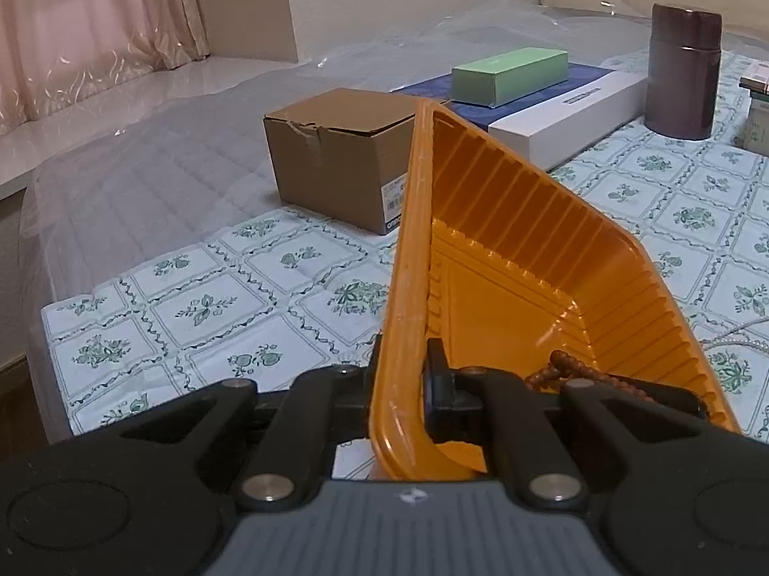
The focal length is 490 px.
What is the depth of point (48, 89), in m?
1.303
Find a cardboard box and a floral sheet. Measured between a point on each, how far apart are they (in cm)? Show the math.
Cardboard box: at (547, 133), depth ~ 53.2 cm
Floral sheet: at (284, 293), depth ~ 39.1 cm
Offset across the image ~ 30.3 cm
Depth offset = 53.2 - 39.1 = 14.1 cm
Straight-line distance = sqrt(offset across the image**2 + depth offset**2) = sqrt(30.3**2 + 14.1**2) = 33.4 cm
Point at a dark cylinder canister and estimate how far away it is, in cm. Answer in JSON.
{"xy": [686, 38], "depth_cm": 56.4}
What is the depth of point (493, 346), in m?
0.264
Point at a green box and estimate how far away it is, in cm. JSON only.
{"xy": [499, 79], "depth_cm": 58.7}
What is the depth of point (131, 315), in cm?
36.0
